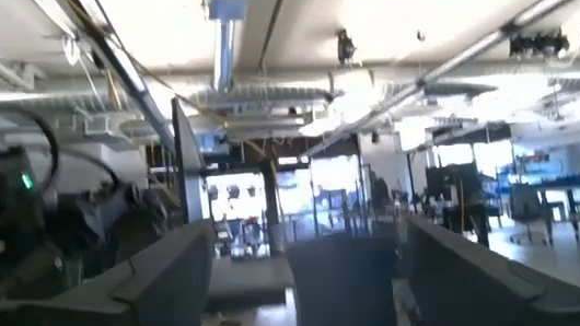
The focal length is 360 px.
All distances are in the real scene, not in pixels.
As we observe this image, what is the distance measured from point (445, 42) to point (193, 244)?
4794mm

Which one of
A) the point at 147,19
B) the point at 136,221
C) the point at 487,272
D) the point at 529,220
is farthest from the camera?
the point at 529,220

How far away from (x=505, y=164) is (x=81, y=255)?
224.27 inches

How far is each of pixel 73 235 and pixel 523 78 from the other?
5.52 metres

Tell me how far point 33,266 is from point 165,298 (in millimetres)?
309

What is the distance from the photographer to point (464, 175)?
12.942ft

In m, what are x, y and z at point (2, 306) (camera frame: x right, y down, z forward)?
(-0.029, 0.014, 0.034)

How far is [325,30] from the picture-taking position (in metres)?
3.82

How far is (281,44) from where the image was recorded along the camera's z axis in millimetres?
4024

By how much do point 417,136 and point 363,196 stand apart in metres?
1.20

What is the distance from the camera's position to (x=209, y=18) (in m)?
2.85

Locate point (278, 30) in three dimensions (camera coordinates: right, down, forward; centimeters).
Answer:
(-12.5, -140.2, 375.7)

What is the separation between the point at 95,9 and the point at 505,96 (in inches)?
199.04

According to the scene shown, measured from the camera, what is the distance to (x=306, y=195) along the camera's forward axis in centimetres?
544.2

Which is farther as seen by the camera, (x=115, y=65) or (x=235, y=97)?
(x=235, y=97)

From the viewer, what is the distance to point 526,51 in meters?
4.50

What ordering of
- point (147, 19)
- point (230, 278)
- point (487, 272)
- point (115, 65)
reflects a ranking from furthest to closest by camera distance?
point (147, 19) > point (115, 65) > point (230, 278) > point (487, 272)

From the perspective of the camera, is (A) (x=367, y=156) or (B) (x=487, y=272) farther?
(A) (x=367, y=156)

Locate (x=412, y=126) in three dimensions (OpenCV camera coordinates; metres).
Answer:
(1.813, -0.546, 5.364)

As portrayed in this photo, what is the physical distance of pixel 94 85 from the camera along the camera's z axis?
165.00 inches

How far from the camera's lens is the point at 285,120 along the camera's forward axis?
5.52 m

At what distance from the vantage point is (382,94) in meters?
4.75

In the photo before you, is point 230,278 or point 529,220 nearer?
point 230,278
